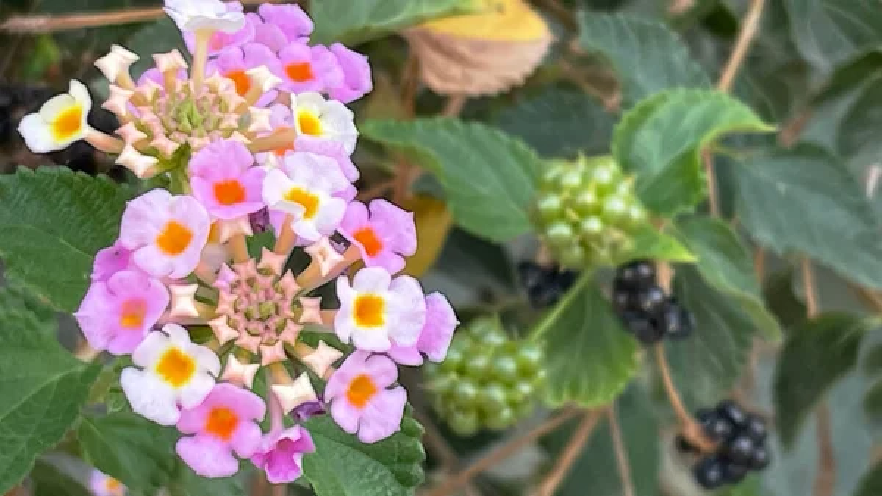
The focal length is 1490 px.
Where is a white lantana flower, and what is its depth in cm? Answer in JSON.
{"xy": [169, 376], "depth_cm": 13.5}
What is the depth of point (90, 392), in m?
0.158
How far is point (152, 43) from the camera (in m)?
0.183
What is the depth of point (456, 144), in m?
0.198
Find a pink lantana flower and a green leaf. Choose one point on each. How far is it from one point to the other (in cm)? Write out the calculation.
Pink lantana flower: pixel (121, 311), depth ≈ 13.6 cm
Green leaf: pixel (471, 171), depth ≈ 19.8 cm
Offset across the image ≈ 3.7 cm
Depth offset = 19.8 - 13.6 = 6.2 cm
Total distance = √(offset across the image² + depth offset²) = √(3.7² + 6.2²) = 7.2 cm
